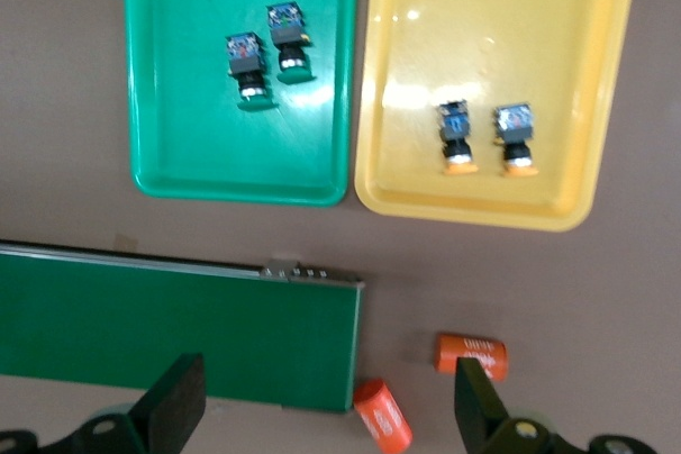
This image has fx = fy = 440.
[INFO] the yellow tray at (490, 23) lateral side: Right.
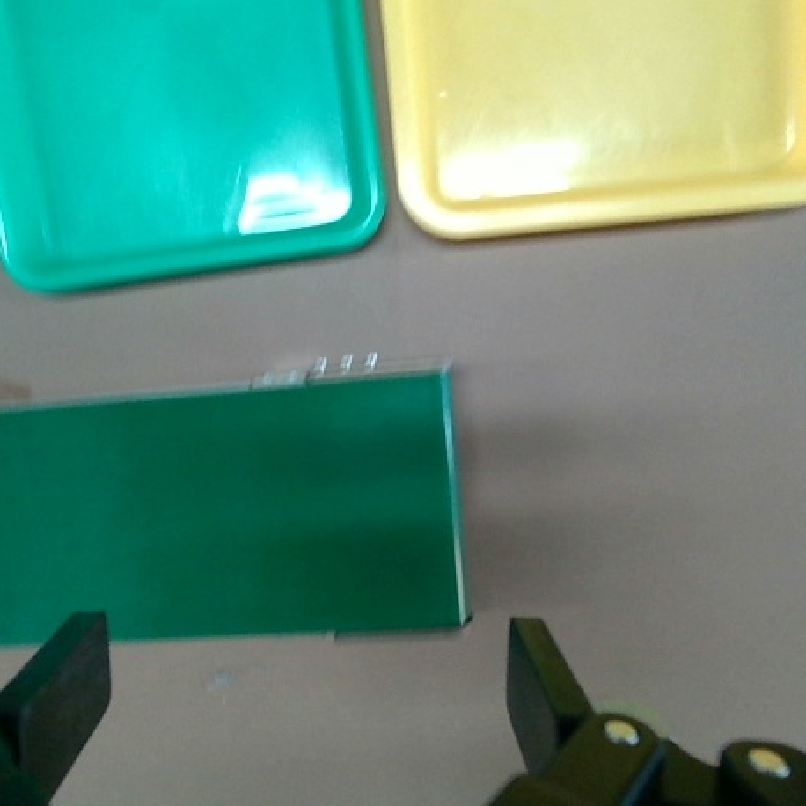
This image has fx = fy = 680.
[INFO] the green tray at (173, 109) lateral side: Left.
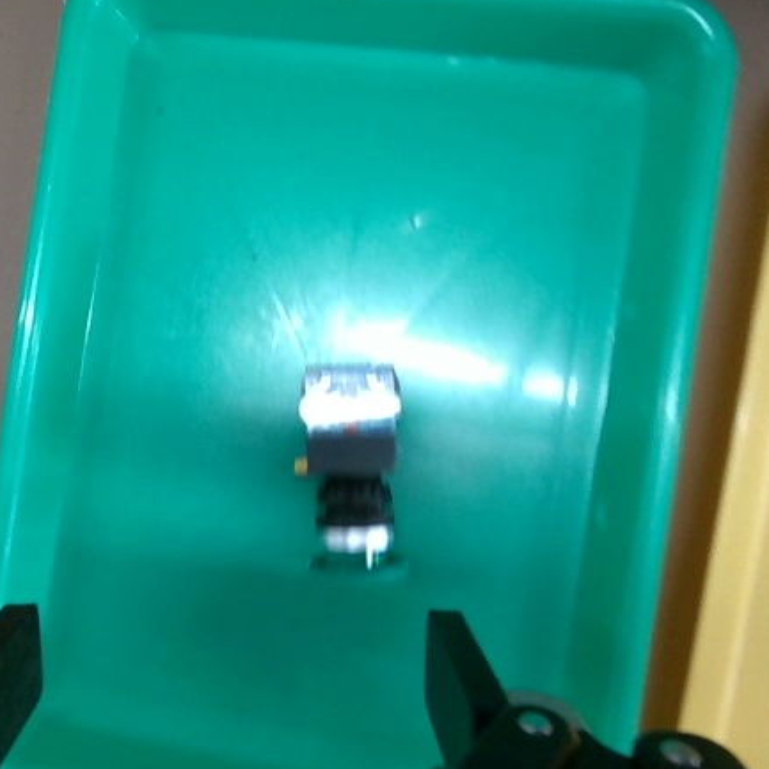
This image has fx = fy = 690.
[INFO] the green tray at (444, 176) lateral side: Right.
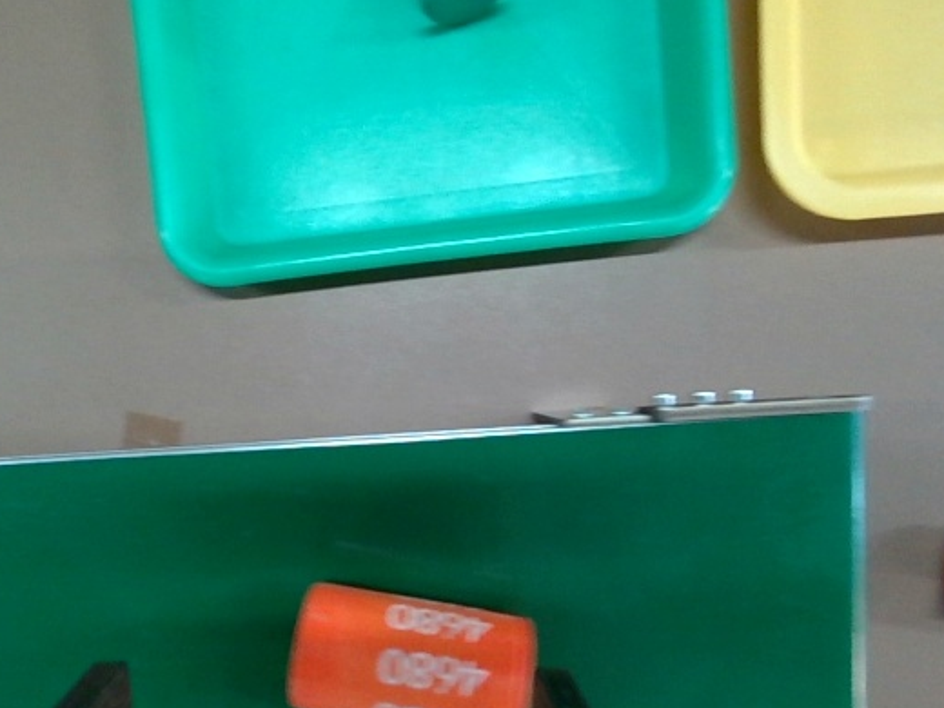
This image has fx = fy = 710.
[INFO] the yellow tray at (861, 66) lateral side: Right.
